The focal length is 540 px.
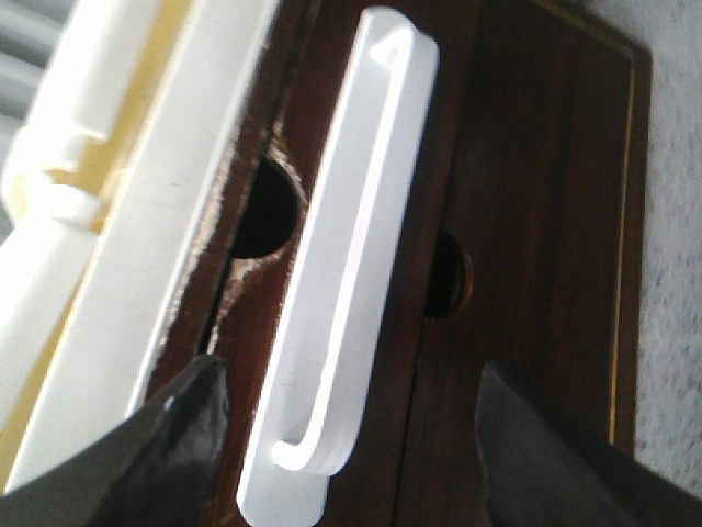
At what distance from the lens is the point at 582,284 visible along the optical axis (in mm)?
255

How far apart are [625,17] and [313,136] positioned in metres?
0.248

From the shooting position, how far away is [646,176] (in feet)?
0.941

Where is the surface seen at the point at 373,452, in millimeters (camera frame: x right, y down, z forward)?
(8, 74, 192)

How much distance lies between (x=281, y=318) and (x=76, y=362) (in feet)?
0.213

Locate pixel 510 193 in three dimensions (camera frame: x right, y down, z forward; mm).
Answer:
(72, -22, 245)

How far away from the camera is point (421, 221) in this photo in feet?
0.716

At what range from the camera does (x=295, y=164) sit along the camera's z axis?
0.208m

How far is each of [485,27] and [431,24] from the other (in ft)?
0.100

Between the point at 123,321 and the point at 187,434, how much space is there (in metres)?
0.100

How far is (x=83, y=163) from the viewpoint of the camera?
191 millimetres

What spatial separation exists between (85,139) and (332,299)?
10.2 cm

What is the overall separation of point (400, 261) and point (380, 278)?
4.0 centimetres

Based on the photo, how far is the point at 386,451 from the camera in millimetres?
194

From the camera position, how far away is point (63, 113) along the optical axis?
18.8cm

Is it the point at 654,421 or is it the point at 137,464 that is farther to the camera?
the point at 654,421

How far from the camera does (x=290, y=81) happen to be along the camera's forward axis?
0.705 feet

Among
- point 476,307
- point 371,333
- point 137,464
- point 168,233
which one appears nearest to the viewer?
point 137,464

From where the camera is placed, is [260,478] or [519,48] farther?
[519,48]

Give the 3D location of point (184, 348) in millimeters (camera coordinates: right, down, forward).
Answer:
(-55, 35, 179)

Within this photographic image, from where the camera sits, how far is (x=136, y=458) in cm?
7.4

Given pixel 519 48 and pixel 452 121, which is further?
pixel 519 48

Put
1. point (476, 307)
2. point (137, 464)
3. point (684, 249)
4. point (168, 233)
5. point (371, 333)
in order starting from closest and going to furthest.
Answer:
point (137, 464) < point (371, 333) < point (168, 233) < point (476, 307) < point (684, 249)
